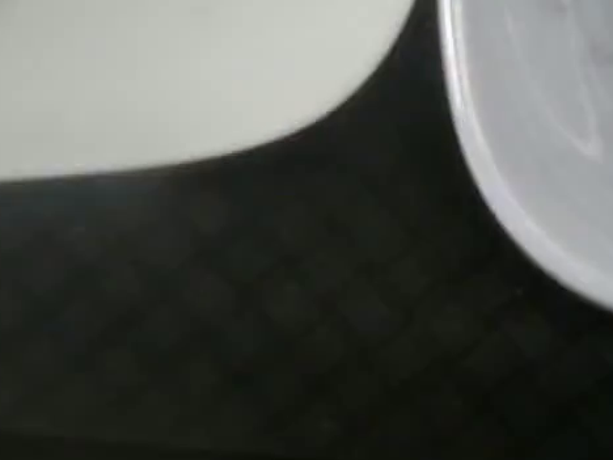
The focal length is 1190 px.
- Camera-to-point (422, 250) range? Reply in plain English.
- Looks like 8.5 inches.
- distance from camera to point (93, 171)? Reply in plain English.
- It's about 8.1 inches away.
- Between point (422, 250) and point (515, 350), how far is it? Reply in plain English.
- ~1.0 inches
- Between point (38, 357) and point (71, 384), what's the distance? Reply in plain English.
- ~0.3 inches
